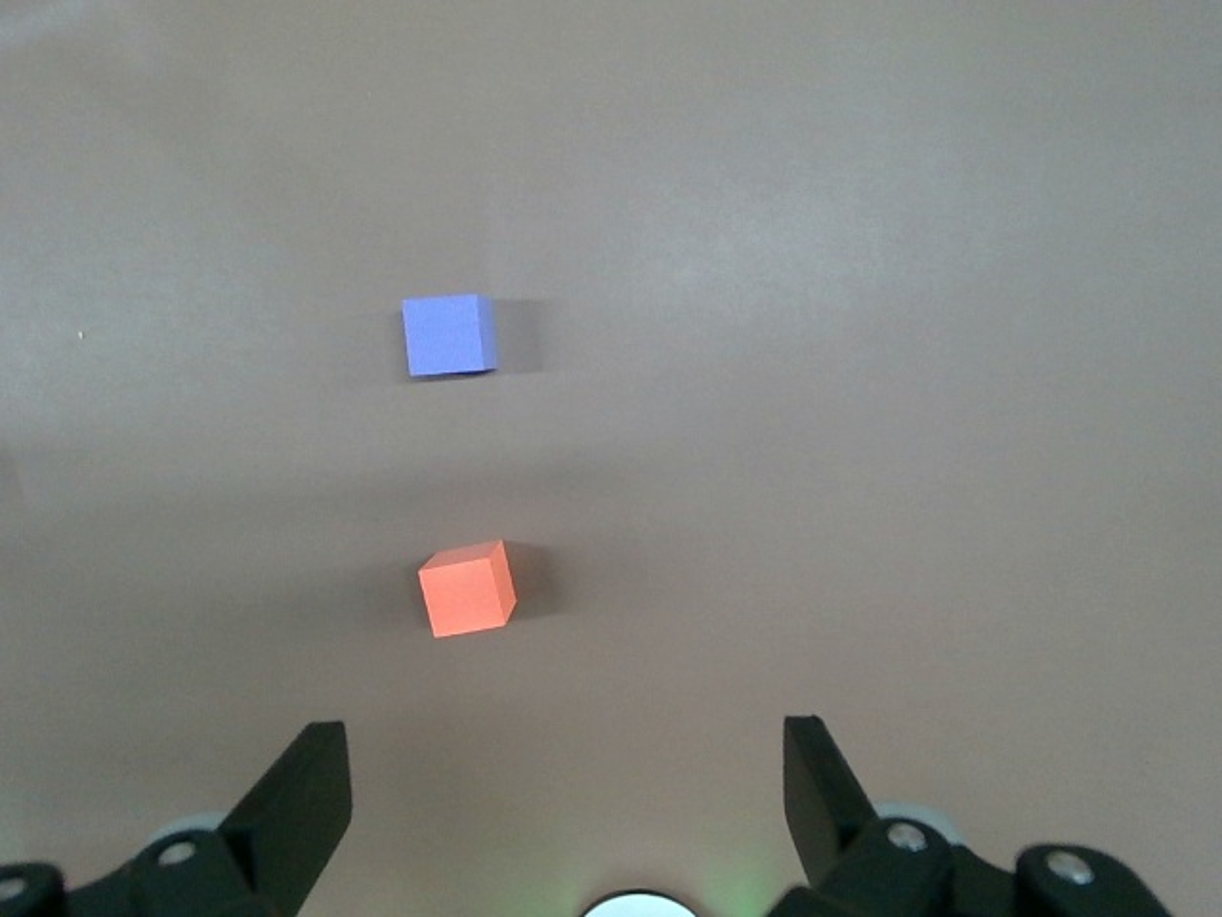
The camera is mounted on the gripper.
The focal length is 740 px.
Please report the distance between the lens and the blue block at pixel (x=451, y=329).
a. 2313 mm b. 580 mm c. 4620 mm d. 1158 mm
b
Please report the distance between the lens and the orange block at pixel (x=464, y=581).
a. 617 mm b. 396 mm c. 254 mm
a
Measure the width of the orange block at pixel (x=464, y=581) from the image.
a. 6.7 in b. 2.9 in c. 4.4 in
b
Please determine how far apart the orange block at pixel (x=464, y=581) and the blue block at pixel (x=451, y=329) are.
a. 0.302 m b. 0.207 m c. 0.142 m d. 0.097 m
b
